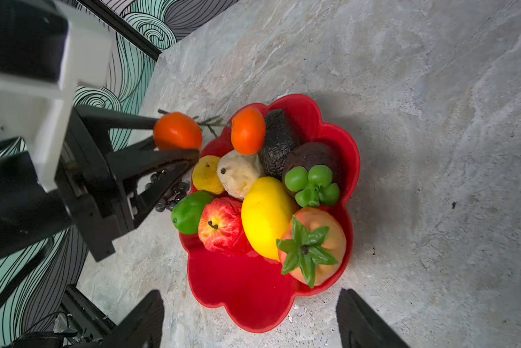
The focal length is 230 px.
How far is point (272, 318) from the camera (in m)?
0.218
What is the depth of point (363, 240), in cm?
23.6
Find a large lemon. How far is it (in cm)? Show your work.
Position in the image: (268, 206)
Edges: (254, 248), (279, 181)
Size in pixels = sqrt((279 - 254)^2 + (248 - 181)^2) = 72 px
True size ≈ 7.4 cm
Distance from the camera = focal length * true size / size in pixels = 230 * 7.4 / 72 = 23.6 cm
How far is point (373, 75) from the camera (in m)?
0.295
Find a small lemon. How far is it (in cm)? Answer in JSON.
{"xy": [205, 182], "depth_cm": 33.3}
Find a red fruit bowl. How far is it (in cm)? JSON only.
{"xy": [243, 283], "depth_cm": 28.2}
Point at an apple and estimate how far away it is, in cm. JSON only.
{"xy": [222, 235], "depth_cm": 27.3}
